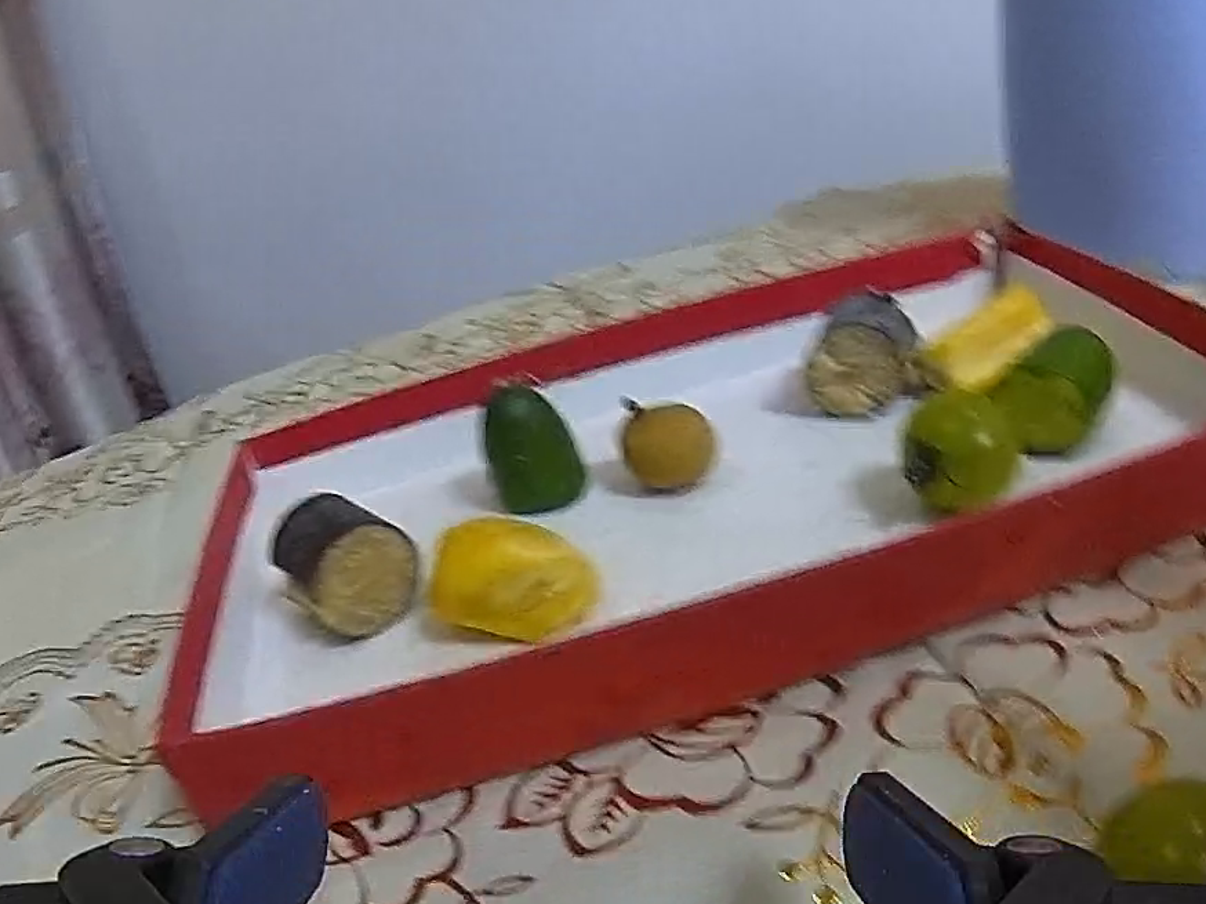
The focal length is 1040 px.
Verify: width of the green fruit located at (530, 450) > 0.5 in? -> Yes.
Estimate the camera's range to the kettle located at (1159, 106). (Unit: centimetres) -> About 37.2 cm.
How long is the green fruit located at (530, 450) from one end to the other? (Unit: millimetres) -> About 42 mm.
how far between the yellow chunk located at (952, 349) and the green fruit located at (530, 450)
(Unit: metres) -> About 0.144 m.
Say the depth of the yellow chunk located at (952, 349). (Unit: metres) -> About 0.327 m.
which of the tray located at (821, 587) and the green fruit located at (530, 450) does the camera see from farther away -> The green fruit.
